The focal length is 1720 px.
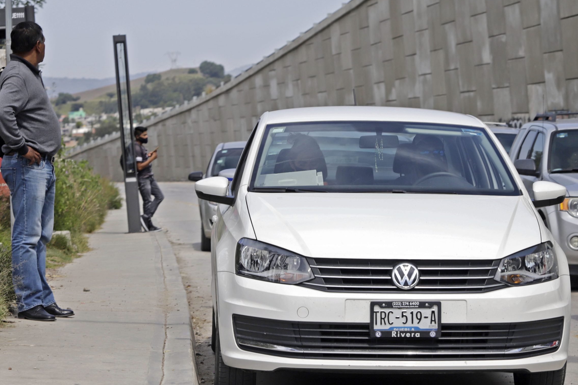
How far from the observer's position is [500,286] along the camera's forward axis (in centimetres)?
857

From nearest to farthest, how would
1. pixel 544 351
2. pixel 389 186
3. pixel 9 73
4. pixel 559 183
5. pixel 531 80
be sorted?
pixel 544 351 < pixel 389 186 < pixel 9 73 < pixel 559 183 < pixel 531 80

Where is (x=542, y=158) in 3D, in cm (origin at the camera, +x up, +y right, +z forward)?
(39, 292, 1984)

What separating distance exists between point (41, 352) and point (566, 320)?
3.19 m

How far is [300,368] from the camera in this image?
855 cm

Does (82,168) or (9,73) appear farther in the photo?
(82,168)

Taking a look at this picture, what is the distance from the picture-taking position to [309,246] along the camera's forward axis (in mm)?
8585

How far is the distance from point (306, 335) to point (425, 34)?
6745 centimetres

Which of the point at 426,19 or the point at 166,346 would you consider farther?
the point at 426,19

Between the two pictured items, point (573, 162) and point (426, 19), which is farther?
point (426, 19)

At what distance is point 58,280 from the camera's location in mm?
17867

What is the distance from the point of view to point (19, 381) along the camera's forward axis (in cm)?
853

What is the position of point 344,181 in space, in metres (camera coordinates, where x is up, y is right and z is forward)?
(0.07, 0.34, 10.65)

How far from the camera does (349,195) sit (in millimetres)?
10048

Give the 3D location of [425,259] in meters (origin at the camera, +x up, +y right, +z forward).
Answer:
(-0.33, 0.67, 8.44)

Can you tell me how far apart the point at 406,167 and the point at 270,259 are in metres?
2.44

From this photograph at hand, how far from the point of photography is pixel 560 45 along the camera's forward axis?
52251 millimetres

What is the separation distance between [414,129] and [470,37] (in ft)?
183

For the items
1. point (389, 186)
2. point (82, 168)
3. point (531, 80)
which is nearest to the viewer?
point (389, 186)

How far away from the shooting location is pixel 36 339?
1102 cm

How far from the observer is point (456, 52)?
227 feet

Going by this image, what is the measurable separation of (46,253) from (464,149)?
1067 cm

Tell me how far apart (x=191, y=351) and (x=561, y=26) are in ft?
140
